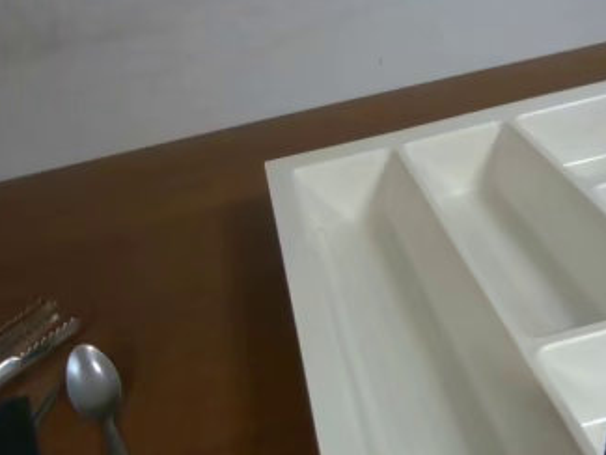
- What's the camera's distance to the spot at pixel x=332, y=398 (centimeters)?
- 24.8 cm
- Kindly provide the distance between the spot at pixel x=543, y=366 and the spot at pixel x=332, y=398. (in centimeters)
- 8.7 cm
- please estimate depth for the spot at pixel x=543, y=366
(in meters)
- 0.244 m
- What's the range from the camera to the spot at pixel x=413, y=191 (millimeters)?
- 379 mm
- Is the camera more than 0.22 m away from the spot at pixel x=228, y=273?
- yes
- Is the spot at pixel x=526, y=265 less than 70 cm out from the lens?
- yes
